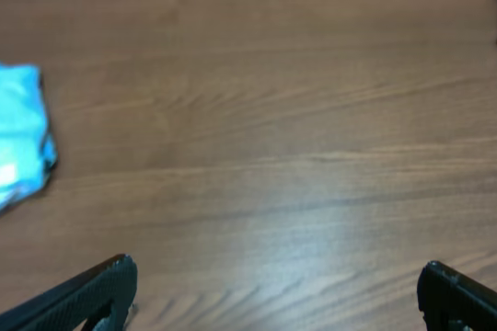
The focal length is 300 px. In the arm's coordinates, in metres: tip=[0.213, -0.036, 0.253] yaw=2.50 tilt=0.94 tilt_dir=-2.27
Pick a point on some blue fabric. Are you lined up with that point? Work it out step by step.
Blue fabric: at (19, 150)
Going straight down, the gripper lands at: (258, 308)
Error right in the image ~ -0.282 m
Error up in the image ~ 0.159 m
Image right, in the arm's axes = (cos(yaw), sin(yaw)) = (cos(2.50), sin(2.50)) = (-0.801, 0.598)
Image up, in the arm's axes = (-sin(yaw), cos(yaw)) = (-0.598, -0.801)
Move = error right * image right + error up * image up = -0.282 * (-0.801, 0.598) + 0.159 * (-0.598, -0.801) = (0.131, -0.296) m
Goal = tip + move = (0.213, -0.036) + (0.131, -0.296) = (0.344, -0.332) m
Length of the move = sqrt(0.131**2 + (-0.296)**2) = 0.324 m
Lined up (within 0.02 m)? 0.324 >= 0.02, so no
